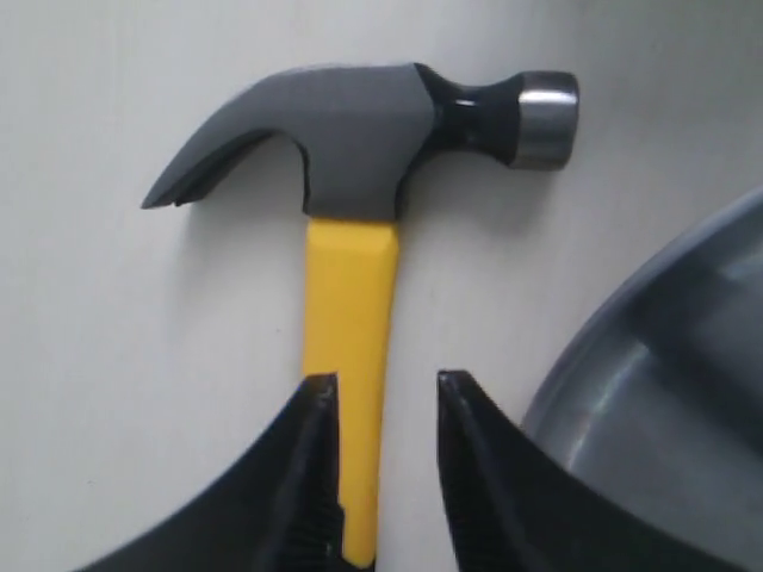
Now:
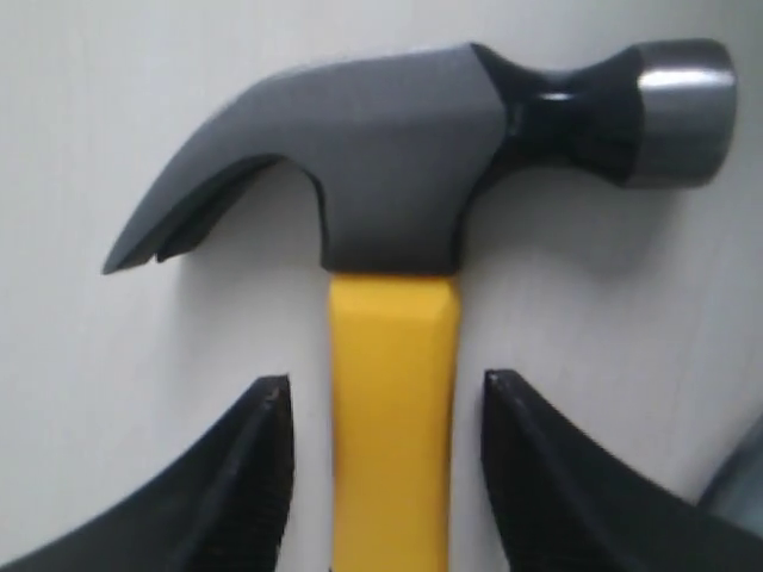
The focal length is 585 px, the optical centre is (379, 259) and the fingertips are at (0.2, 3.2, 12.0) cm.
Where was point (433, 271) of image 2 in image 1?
[382, 219]
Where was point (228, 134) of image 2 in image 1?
[244, 111]
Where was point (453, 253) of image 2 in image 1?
[396, 207]
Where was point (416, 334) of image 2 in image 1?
[367, 264]
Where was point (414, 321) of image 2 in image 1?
[366, 254]
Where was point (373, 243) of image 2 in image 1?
[341, 197]
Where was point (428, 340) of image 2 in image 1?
[375, 268]
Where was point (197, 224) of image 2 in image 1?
[208, 180]
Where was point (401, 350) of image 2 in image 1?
[354, 273]
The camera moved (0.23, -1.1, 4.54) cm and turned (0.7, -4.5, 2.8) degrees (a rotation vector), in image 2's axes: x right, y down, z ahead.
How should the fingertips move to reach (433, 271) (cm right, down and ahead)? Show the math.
Same point in image 1: (382, 219)
Lens distortion: small
With the camera's turn undone = (382, 219) rotated by (-0.7, 4.5, -2.8) degrees = (426, 225)
Shift in y = 225 - 271 = -46 px
Pixels from centre = 225 - 259 = -34 px
Depth = (focal length * move down - pixels from centre * move ahead) / shift = (585 * (-1.1) - (-34) * 4.54) / (-46) = (-643.5 - (-154.36)) / (-46) = -489.14 / (-46) = 10.6 cm
Right of the camera = (x - centre x) * depth / focal length = (433 - 379) * 10.6 / 585 = 1.0 cm
Down from the camera = (y - centre y) * depth / focal length = (271 - 259) * 10.6 / 585 = 0.2 cm
Offset = (right, down, depth) - fingertips = (1.0, 0.2, 10.6) - (0.2, 3.2, 12.0) = (0.8, -3.0, -1.4) cm
Between the fingers? no
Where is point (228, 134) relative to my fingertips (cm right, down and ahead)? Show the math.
Same point in image 1: (244, 111)
Lens distortion: small
With the camera's turn undone = (244, 111) rotated by (-0.7, 4.5, -2.8) degrees = (285, 126)
Shift in x = 285 - 228 = 57 px
Pixels from centre = 285 - 379 = -94 px
Depth = (focal length * move right - pixels from centre * move ahead) / shift = (585 * 0.23 - (-94) * 4.54) / 57 = (134.55 - (-426.76)) / 57 = 561.31 / 57 = 9.8 cm
Right of the camera = (x - centre x) * depth / focal length = (228 - 379) * 9.8 / 585 = -2.5 cm
Down from the camera = (y - centre y) * depth / focal length = (134 - 259) * 9.8 / 585 = -2.1 cm
Offset = (right, down, depth) - fingertips = (-2.5, -2.1, 9.8) - (0.2, 3.2, 12.0) = (-2.7, -5.3, -2.2) cm
Between the fingers? no
